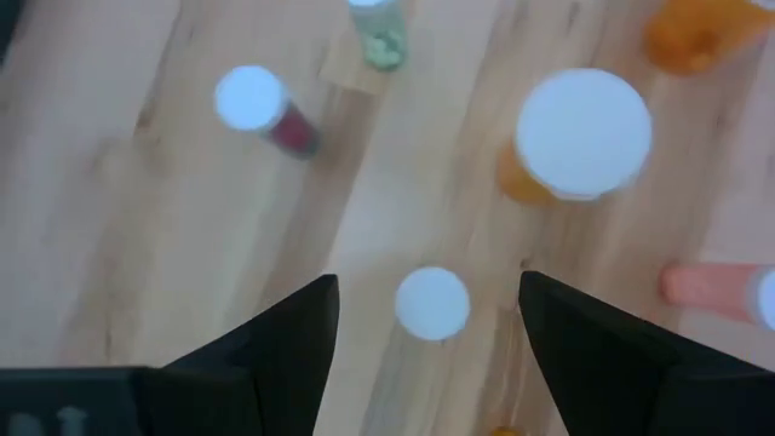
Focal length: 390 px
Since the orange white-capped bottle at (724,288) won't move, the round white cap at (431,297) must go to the right in the image to meet it.
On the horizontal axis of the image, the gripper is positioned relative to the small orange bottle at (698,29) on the left.
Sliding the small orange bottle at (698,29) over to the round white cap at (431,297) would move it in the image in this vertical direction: down.
